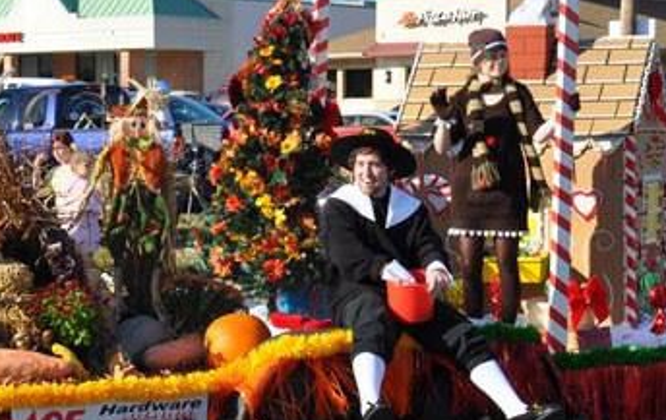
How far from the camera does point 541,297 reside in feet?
29.6

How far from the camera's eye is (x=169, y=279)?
22.3 ft

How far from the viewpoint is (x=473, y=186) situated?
7601 mm

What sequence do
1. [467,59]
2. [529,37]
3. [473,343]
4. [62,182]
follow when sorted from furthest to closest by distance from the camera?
[467,59] > [529,37] > [62,182] > [473,343]

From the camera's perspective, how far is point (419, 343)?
20.5ft

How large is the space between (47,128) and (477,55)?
10474 mm

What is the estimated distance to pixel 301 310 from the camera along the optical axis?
7118mm

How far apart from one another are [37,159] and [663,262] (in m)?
4.70

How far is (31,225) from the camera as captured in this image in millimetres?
6579

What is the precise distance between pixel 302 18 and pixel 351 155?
1150 millimetres

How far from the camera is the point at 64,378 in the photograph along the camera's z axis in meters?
5.67

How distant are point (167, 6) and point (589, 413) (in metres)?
44.7

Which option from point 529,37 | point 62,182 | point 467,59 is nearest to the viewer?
point 62,182

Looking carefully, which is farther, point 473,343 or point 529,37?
point 529,37

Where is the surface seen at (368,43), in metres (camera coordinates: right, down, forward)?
(1.30, -6.07, 49.97)

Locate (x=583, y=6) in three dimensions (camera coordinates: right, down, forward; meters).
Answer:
(8.57, -6.96, 47.27)

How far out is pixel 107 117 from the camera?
276 inches

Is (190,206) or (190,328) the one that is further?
(190,206)

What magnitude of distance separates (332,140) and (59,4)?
151 feet

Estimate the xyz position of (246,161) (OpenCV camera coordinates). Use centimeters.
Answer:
(-45, -25, 716)

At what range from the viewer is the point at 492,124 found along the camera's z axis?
7476mm

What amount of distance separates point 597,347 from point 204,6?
45.2m

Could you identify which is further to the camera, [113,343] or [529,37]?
[529,37]
